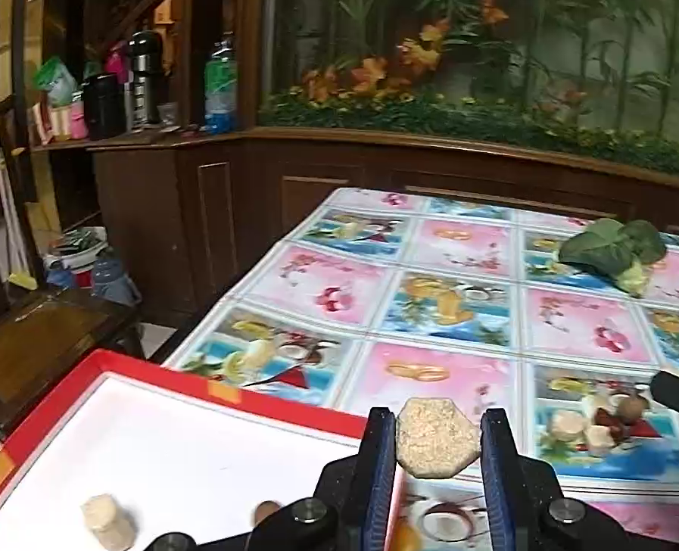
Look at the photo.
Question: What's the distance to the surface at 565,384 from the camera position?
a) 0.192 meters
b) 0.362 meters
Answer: b) 0.362 meters

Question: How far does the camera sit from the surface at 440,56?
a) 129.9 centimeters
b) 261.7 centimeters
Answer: a) 129.9 centimeters

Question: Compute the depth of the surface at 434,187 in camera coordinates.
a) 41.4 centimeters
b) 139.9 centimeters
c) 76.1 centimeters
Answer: b) 139.9 centimeters

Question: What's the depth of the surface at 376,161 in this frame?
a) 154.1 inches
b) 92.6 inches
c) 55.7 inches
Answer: c) 55.7 inches

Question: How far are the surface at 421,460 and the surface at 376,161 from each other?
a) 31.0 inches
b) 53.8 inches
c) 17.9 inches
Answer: b) 53.8 inches

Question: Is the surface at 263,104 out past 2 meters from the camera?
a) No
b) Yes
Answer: a) No

